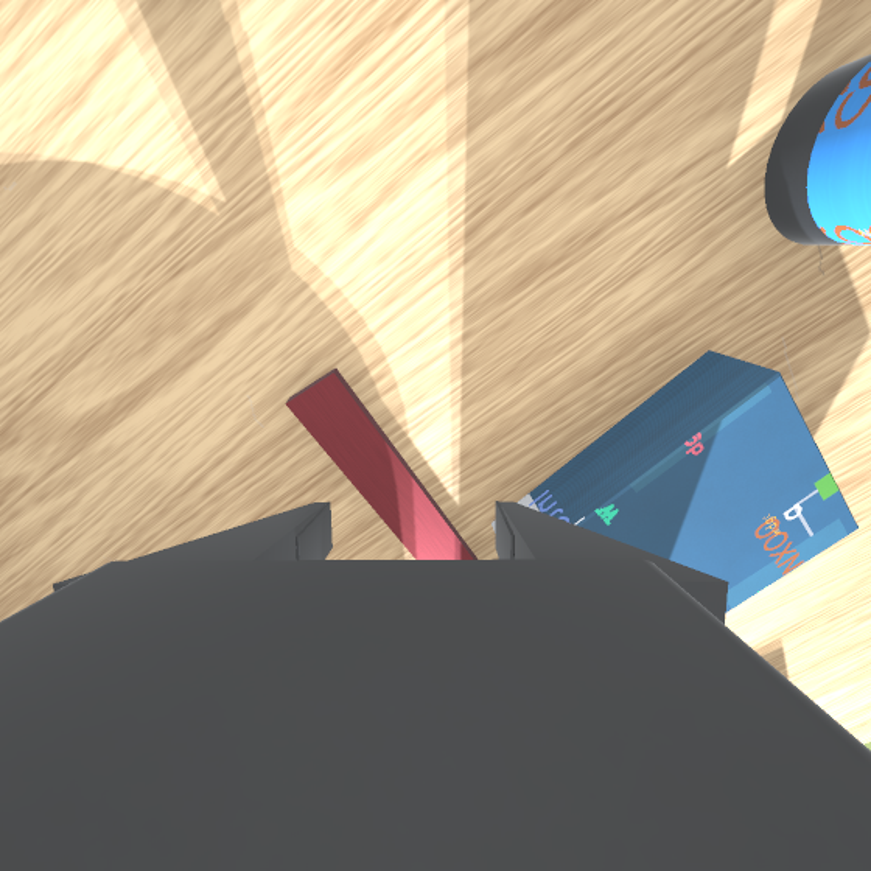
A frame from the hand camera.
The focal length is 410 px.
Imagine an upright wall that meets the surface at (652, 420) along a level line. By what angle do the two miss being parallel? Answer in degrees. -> 0°.
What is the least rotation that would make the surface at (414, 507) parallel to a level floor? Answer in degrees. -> 0°.
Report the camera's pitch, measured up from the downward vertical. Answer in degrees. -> 25°.
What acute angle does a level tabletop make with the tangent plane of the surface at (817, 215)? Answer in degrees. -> 89°.
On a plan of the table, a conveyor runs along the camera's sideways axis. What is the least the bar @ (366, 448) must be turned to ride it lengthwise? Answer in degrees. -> 59°.
